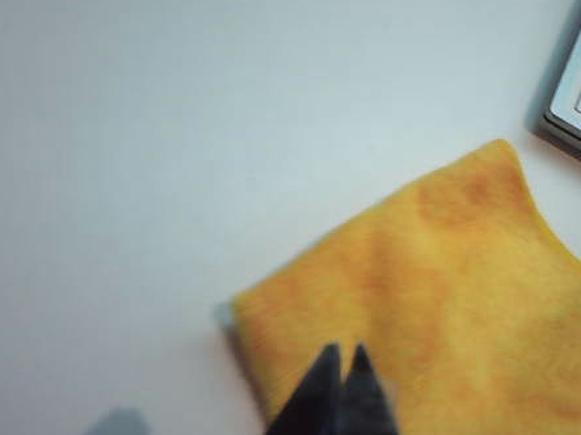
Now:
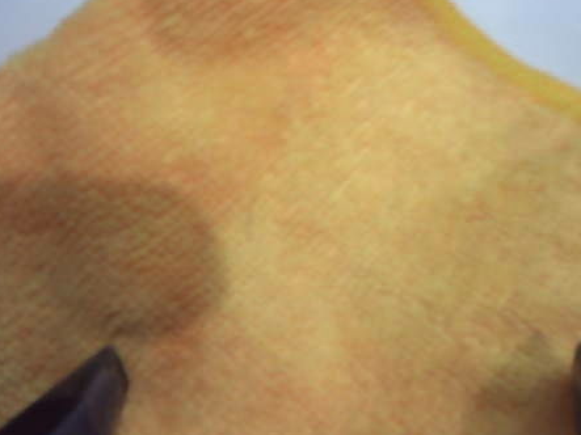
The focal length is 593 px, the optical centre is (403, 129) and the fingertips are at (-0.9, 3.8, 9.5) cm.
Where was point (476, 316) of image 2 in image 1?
[557, 372]
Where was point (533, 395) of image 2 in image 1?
out of view
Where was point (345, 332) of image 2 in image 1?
[493, 370]
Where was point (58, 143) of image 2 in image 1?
[383, 249]
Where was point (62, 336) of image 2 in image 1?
[373, 339]
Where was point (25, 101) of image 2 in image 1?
[372, 229]
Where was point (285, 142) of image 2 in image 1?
[468, 273]
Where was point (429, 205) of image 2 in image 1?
[532, 318]
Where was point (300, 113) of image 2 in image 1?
[475, 261]
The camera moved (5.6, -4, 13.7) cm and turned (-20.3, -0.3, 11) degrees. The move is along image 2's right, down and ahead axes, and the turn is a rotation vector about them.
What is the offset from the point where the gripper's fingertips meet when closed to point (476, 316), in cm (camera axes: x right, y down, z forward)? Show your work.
Same point in image 1: (557, 372)
Lens distortion: small
Corrected for the turn = (557, 372) rotated by (20.3, 0.3, -11) degrees = (571, 120)
Disparity in y = 120 - 316 = -196 px
Pixels from centre = 120 - 129 = -9 px
Depth = (focal length · move down - pixels from centre · move ahead) / disparity = (593 · (-4) - (-9) · 13.7) / (-196) = (-2372 - (-123.3)) / (-196) = -2248.7 / (-196) = 11.5 cm
Right of the camera = (x - centre x) · depth / focal length = (476 - 403) · 11.5 / 593 = 1.4 cm
Down from the camera = (y - centre y) · depth / focal length = (316 - 129) · 11.5 / 593 = 3.6 cm
From the fingertips = (right, down, depth) - fingertips = (1.4, 3.6, 11.5) - (-0.9, 3.8, 9.5) = (2.3, -0.2, 2.0) cm
Would closing now pinch that exact spot? no
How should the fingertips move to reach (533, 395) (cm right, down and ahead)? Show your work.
Same point in image 1: out of view, so can't triangulate
Depth ≈ 11.2 cm
Right of the camera = (x - centre x) · depth / focal length = (533 - 403) · 11.2 / 593 = 2.5 cm
Down from the camera = (y - centre y) · depth / focal length = (395 - 129) · 11.2 / 593 = 5.0 cm
From the fingertips = (right, down, depth) - fingertips = (2.5, 5.0, 11.2) - (-0.9, 3.8, 9.5) = (3.4, 1.2, 1.7) cm
Would closing now pinch that exact spot? maybe
